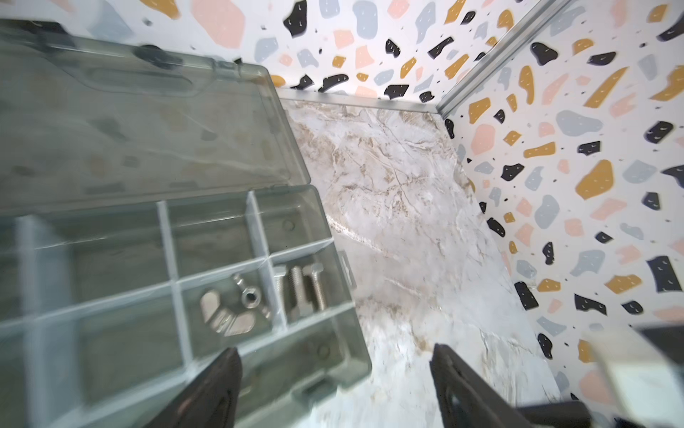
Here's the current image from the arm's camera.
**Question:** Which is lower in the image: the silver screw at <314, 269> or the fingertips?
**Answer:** The fingertips

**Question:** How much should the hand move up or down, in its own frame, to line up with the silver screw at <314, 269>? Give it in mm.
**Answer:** 77 mm down

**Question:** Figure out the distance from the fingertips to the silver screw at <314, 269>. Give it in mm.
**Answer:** Approx. 174 mm

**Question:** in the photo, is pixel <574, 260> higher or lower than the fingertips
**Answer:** Higher

